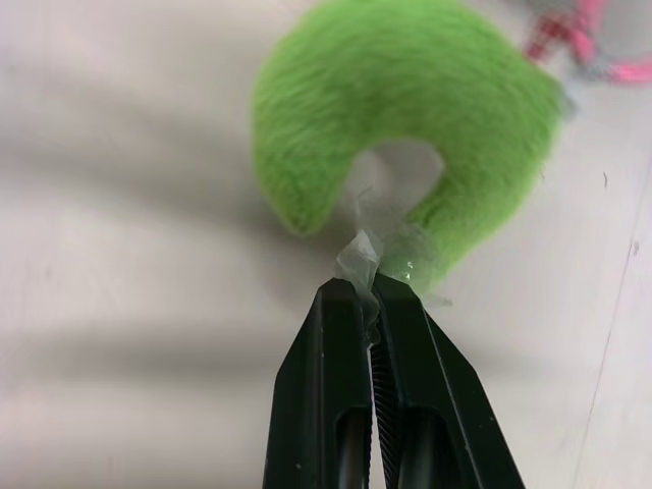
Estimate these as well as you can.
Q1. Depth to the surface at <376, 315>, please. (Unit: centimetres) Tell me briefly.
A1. The z-distance from the camera to the surface at <376, 315> is 7.8 centimetres.

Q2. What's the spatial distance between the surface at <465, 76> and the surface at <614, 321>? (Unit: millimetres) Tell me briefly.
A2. Straight-line distance, the surface at <465, 76> to the surface at <614, 321>: 180 millimetres.

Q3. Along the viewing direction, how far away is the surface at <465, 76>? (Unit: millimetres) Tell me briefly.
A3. Relative to the camera, the surface at <465, 76> sits at a depth of 80 millimetres.

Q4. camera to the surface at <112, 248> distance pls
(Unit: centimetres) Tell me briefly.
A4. The surface at <112, 248> has a depth from the camera of 9.2 centimetres.

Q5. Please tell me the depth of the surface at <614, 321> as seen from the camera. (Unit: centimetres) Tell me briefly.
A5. In this image, the depth of the surface at <614, 321> is roughly 19.7 centimetres.

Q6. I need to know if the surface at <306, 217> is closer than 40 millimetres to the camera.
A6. No

